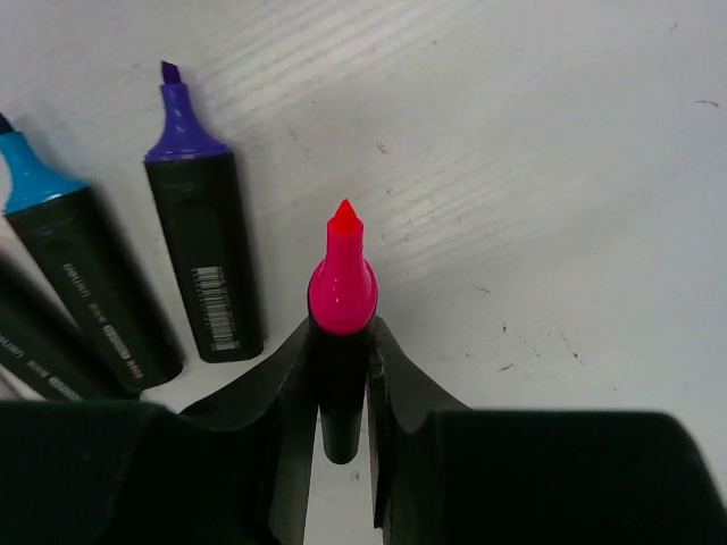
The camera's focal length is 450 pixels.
- Depth check: which is nearer the camera, the spot at column 674, row 343 or the spot at column 312, row 77?
- The spot at column 312, row 77
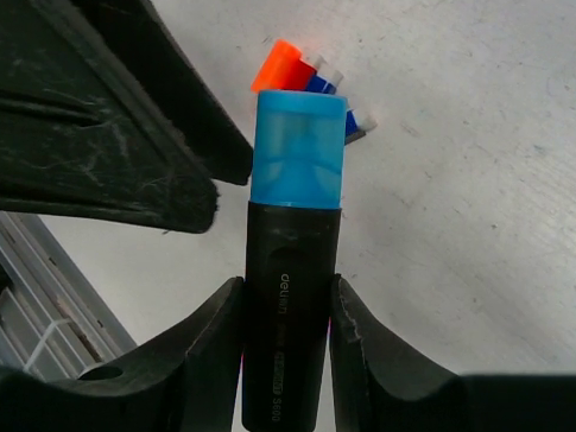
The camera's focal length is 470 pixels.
- Depth check: which is nearer the camera, the spot at column 228, row 198 or the spot at column 150, row 10?
- The spot at column 150, row 10
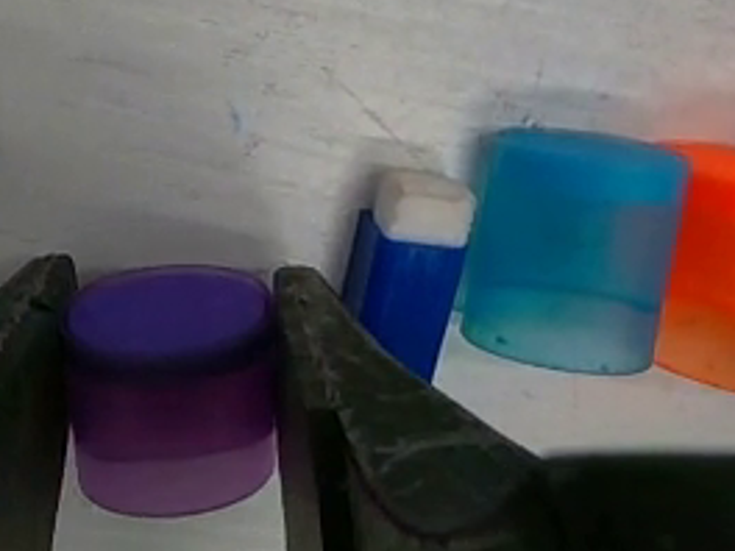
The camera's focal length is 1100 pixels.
- Depth check: which is nearer the camera, the spot at column 700, row 399 or the spot at column 318, row 424?
- The spot at column 318, row 424
